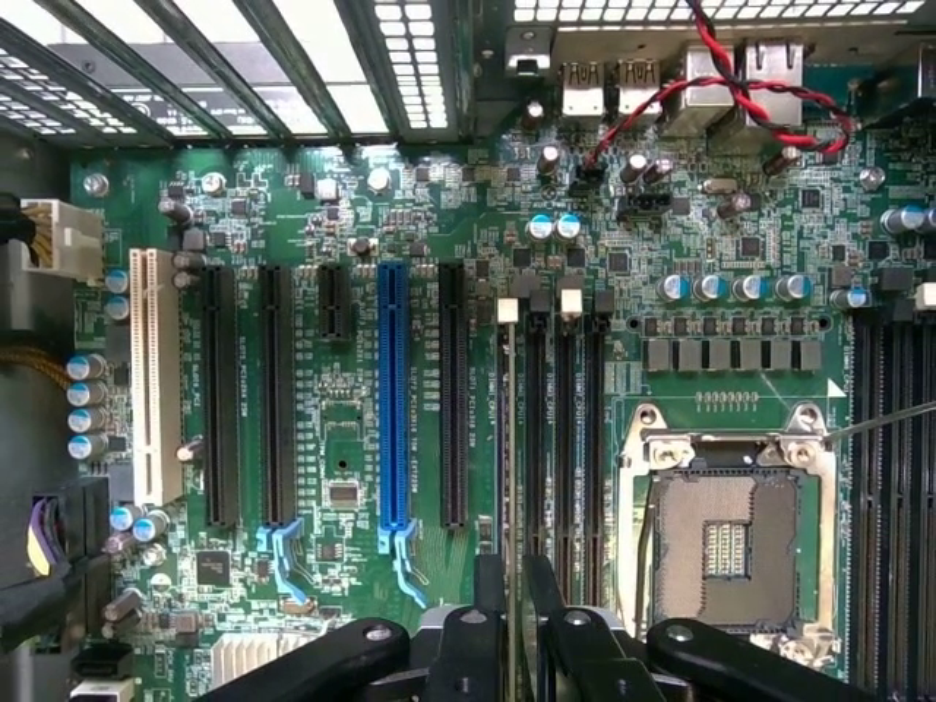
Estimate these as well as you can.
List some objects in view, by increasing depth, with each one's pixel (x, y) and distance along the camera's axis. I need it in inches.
1. silver cylindrical capacitor: [789, 157]; 7.3 in
2. silver cylindrical capacitor: [635, 165]; 7.4 in
3. silver cylindrical capacitor: [737, 204]; 7.4 in
4. silver cylindrical capacitor: [549, 160]; 7.4 in
5. white PCI slot: [155, 369]; 7.5 in
6. silver cylindrical capacitor: [911, 218]; 7.5 in
7. silver cylindrical capacitor: [797, 287]; 7.6 in
8. silver cylindrical capacitor: [748, 287]; 7.6 in
9. silver cylindrical capacitor: [177, 212]; 7.7 in
10. blue PCIe slot: [392, 277]; 7.7 in
11. black RAM slot: [334, 288]; 7.7 in
12. black PCIe slot: [452, 313]; 7.8 in
13. silver cylindrical capacitor: [92, 419]; 7.8 in
14. silver cylindrical capacitor: [91, 392]; 7.8 in
15. black PCIe slot: [220, 340]; 7.8 in
16. silver cylindrical capacitor: [155, 522]; 7.8 in
17. black PCIe slot: [277, 329]; 7.9 in
18. black PCIe slot: [536, 383]; 7.9 in
19. silver cylindrical capacitor: [129, 600]; 8.0 in

